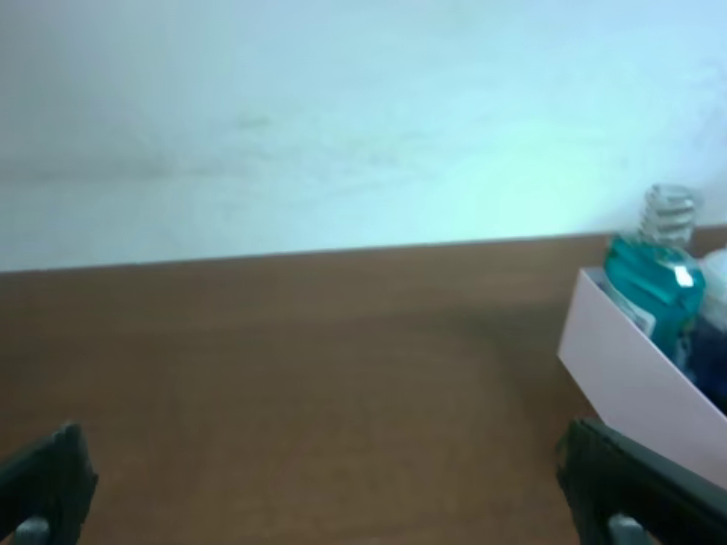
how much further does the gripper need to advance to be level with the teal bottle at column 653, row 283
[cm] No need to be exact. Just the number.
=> 23
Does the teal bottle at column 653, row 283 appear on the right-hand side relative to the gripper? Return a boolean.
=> true
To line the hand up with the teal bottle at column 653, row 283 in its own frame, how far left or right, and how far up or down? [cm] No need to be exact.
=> right: 22, then down: 8
